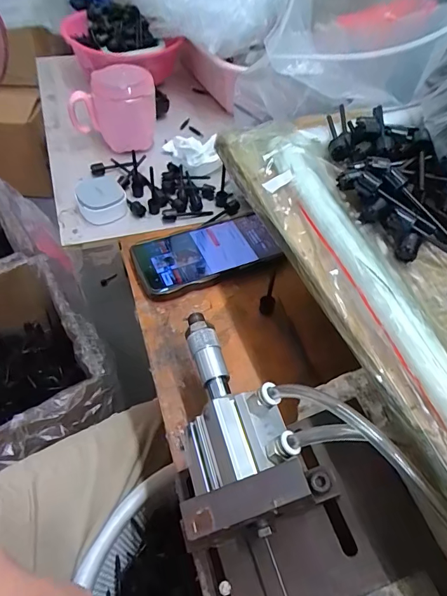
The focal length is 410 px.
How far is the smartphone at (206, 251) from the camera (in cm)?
45.3
